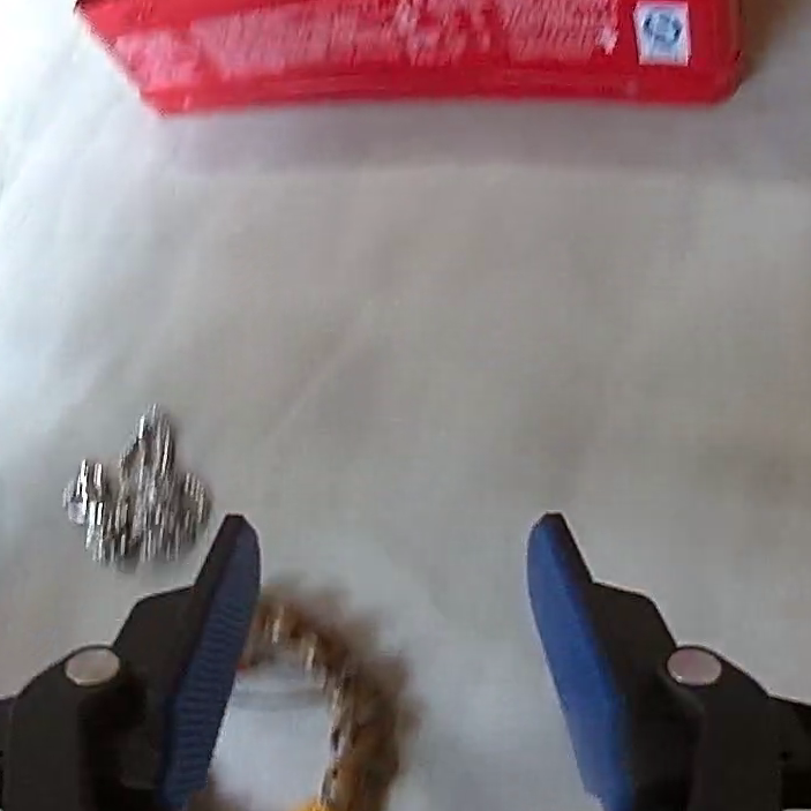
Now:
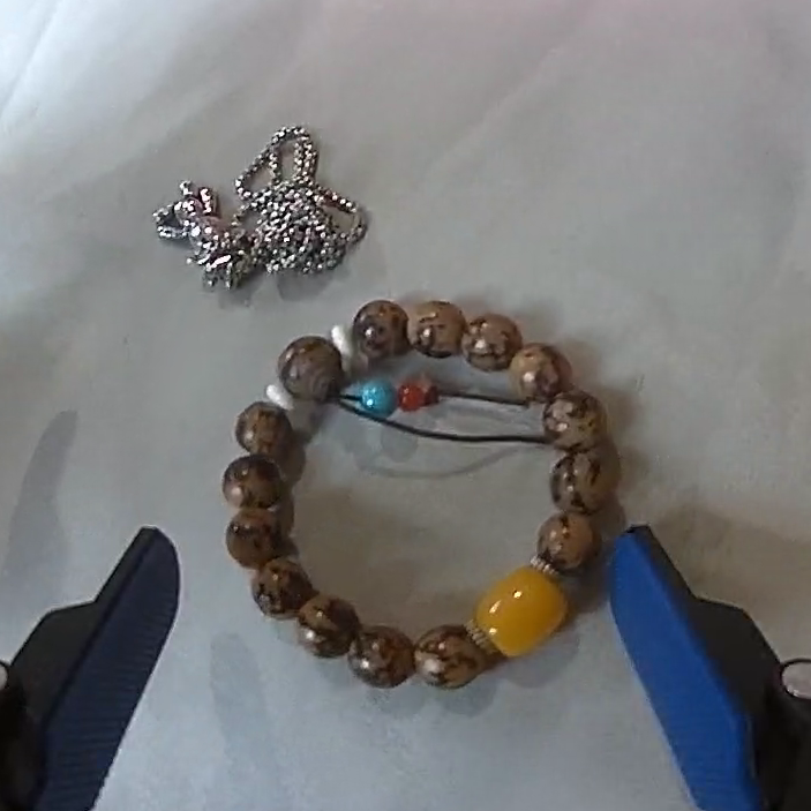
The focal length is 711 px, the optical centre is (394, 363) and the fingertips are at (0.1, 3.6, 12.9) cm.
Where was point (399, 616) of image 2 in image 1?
out of view
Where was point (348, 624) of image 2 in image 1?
out of view
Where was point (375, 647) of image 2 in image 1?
out of view
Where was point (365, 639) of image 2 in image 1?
out of view
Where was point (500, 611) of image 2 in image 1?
out of view
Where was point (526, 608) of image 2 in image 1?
out of view
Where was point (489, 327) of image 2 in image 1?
[283, 609]
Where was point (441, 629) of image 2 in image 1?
out of view
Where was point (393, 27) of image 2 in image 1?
[236, 290]
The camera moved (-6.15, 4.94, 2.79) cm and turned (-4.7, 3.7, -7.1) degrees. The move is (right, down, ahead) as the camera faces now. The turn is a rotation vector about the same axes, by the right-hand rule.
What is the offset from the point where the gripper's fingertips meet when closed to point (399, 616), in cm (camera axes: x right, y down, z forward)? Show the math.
Match in image 1: out of view, so can't triangulate
Depth by eye ≈ 12.4 cm
Right of the camera ≈ 0.1 cm
Down from the camera ≈ 4.6 cm
Offset = (right, down, depth) - fingertips = (0.1, 4.6, 12.4) - (0.1, 3.6, 12.9) = (0.0, 1.0, -0.5) cm
Between the fingers? yes
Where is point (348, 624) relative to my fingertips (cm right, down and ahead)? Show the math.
Match in image 1: out of view, so can't triangulate
Depth by eye ≈ 11.9 cm
Right of the camera ≈ -0.8 cm
Down from the camera ≈ 4.6 cm
Offset = (right, down, depth) - fingertips = (-0.8, 4.6, 11.9) - (0.1, 3.6, 12.9) = (-0.9, 1.0, -1.0) cm
Between the fingers? yes
